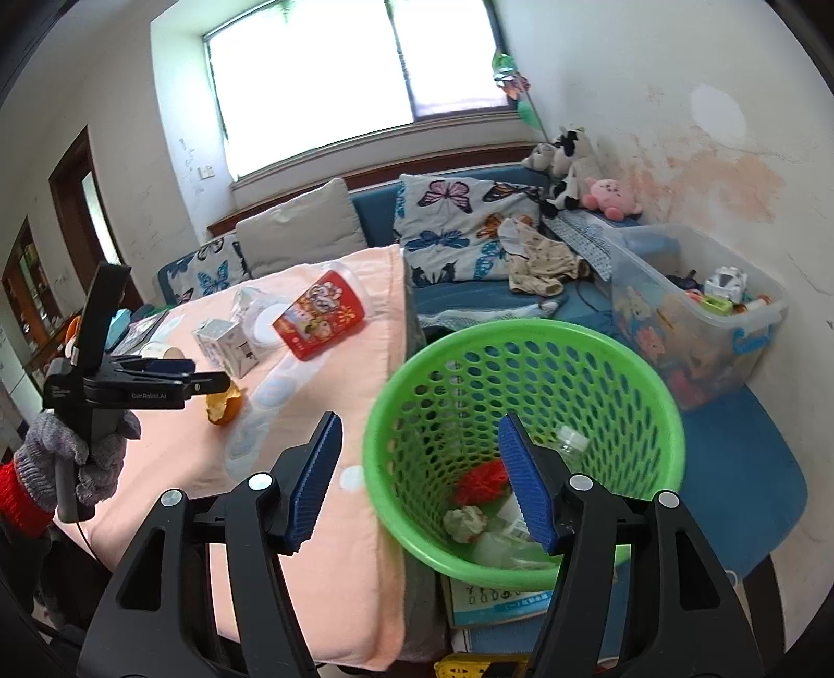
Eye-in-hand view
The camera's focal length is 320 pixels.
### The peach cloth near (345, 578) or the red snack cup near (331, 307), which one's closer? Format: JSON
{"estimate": "peach cloth"}

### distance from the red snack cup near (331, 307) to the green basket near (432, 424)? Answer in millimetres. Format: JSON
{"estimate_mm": 178}

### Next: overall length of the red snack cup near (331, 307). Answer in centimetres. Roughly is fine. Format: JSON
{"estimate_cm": 11}

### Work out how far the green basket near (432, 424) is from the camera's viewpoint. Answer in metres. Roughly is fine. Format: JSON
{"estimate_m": 0.34}

